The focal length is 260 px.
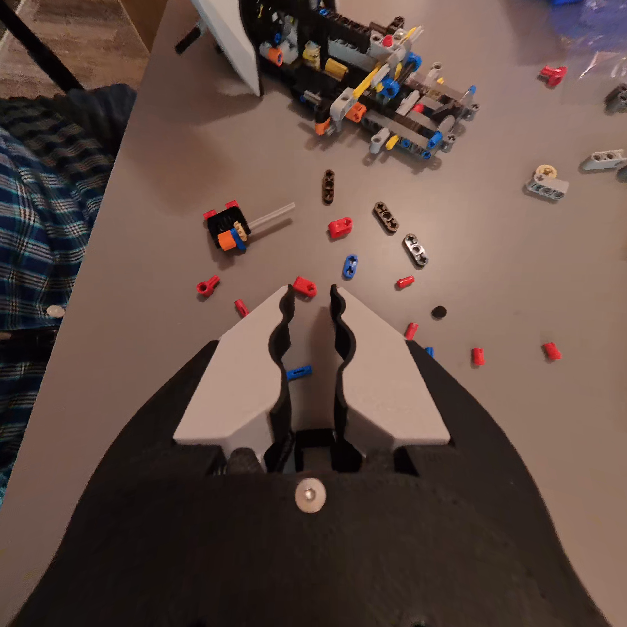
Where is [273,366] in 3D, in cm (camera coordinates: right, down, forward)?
(-1.3, 1.7, 8.2)

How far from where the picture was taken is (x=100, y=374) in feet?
0.543

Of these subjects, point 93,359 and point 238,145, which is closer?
point 93,359

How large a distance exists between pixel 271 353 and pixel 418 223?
0.142 metres

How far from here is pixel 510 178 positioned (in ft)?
0.589

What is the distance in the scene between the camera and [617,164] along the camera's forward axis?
17.5 cm

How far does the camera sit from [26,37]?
407mm

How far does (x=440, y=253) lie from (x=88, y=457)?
9.86 inches

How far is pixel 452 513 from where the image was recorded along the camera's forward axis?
0.047 m

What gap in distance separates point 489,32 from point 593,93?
0.292 feet

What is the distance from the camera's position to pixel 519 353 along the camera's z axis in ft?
0.518

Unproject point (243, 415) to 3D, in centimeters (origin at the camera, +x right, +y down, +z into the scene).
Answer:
(-1.8, 2.6, 6.8)

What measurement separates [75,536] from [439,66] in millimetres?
298

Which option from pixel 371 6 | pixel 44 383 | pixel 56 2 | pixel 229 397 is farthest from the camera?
pixel 56 2

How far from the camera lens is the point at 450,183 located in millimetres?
181

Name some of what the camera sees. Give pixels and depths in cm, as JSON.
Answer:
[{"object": "small black sub-assembly", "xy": [229, 229], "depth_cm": 16.9}, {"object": "chassis", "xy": [383, 91], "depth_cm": 17.3}, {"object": "red connector", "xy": [305, 286], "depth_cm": 16.4}, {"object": "blue pin", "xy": [299, 371], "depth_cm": 15.6}]

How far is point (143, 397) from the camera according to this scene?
0.162m

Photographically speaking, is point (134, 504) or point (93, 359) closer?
point (134, 504)
